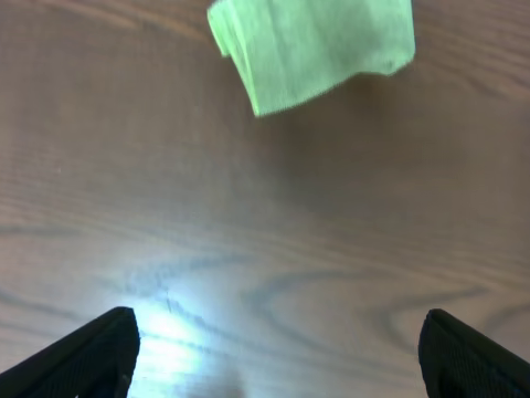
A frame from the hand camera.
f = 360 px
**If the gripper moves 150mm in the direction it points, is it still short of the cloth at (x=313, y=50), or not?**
Yes.

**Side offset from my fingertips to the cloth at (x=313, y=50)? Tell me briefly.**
Approximately 32mm to the right.

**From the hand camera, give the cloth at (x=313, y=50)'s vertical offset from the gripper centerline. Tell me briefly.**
Looks like 52mm up.

